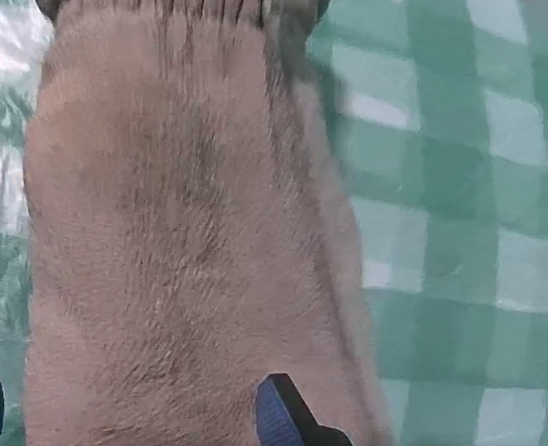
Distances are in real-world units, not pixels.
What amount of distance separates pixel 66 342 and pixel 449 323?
129 mm

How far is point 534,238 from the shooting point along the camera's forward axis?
0.587 ft

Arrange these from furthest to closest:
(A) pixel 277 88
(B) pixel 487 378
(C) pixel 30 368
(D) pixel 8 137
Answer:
(B) pixel 487 378
(D) pixel 8 137
(A) pixel 277 88
(C) pixel 30 368

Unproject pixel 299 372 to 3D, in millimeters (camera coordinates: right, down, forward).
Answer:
(8, 37, 118)

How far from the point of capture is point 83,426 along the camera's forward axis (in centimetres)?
8.8

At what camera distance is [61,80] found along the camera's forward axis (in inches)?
3.88

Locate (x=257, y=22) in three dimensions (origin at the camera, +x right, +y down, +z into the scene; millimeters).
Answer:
(-2, -48, 111)

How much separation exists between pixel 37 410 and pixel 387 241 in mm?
120

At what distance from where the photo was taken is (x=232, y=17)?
4.26 inches

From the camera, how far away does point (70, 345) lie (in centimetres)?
9.1

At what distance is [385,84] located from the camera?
0.175m

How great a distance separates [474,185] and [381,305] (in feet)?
0.202

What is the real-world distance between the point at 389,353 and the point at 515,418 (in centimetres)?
6.8

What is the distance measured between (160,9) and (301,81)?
38 millimetres

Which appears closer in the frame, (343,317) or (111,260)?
(111,260)

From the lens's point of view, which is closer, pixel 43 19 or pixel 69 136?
pixel 69 136

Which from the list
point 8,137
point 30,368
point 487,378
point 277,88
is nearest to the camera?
point 30,368

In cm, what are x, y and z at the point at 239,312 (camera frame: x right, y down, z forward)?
(-0.8, 2.0, 10.8)

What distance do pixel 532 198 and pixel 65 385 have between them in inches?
7.27

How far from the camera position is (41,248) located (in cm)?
9.4

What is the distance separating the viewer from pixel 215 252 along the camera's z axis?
106mm

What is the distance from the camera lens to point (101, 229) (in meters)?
0.094

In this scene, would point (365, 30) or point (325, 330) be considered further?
point (365, 30)
